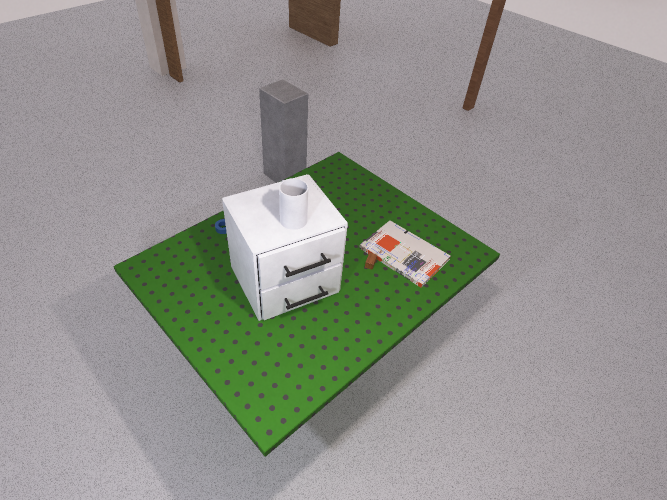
[request] From where this photo was taken, how far away is the mug @ (x=293, y=205)?
[reply] I'd say 3.8 feet.
[request] the depth at pixel (x=218, y=221)?
[reply] The camera is 5.3 feet from pixel (x=218, y=221).
[request] quick q: pixel (x=279, y=223) farther from cam than the book @ (x=405, y=253)?
[reply] no
